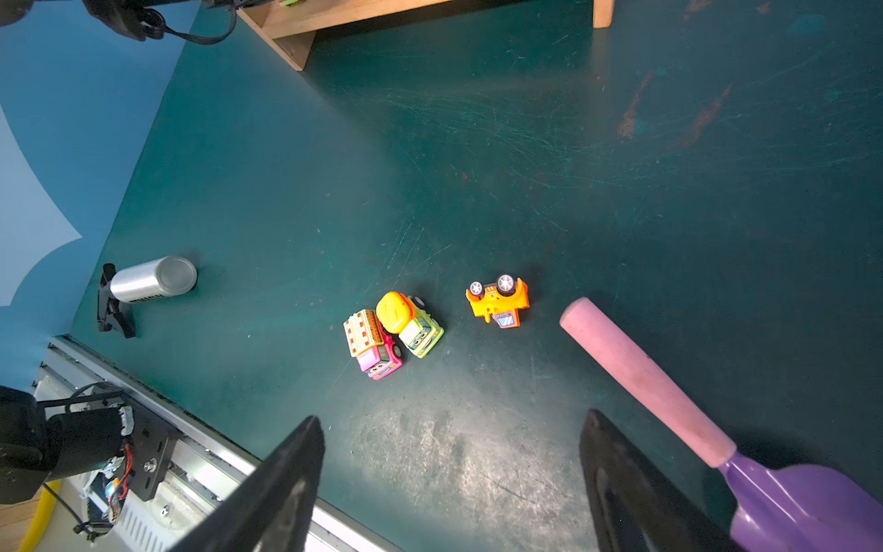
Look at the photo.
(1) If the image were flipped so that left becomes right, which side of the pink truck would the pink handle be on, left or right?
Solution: left
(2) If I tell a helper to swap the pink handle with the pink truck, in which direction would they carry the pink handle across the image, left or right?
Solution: left
